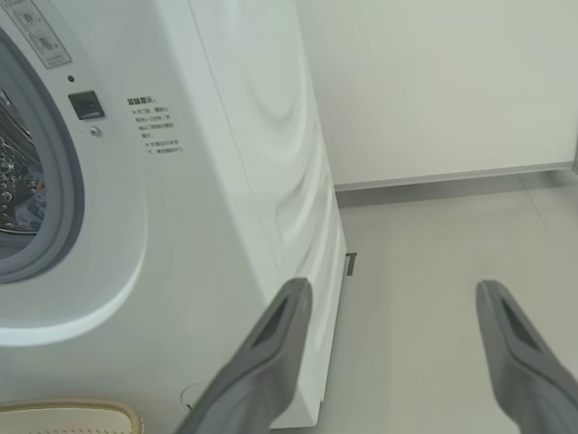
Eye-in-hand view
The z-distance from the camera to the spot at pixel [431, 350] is 26.1 inches.
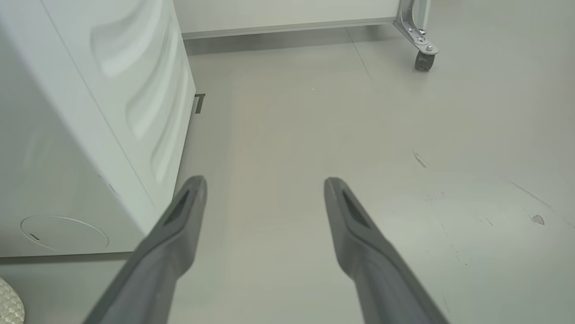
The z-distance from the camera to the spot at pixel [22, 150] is 10.4 inches.
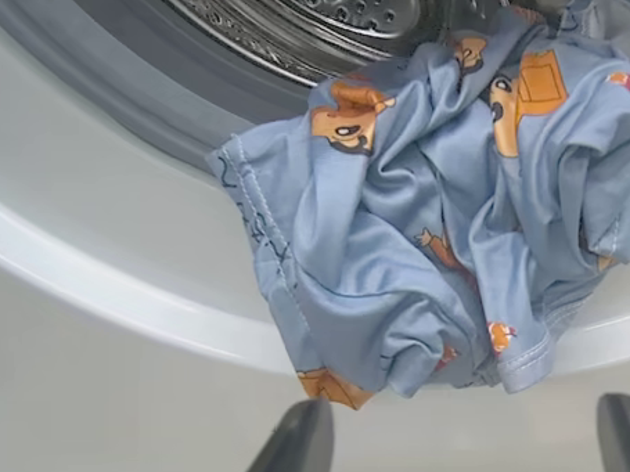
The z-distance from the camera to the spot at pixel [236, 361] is 12.2 inches.
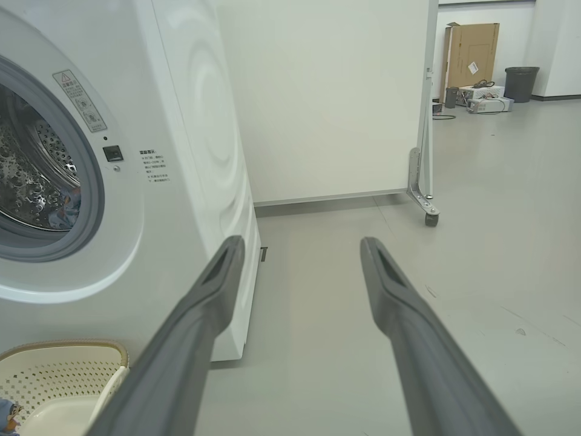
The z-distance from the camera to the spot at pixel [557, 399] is 20.6 inches.
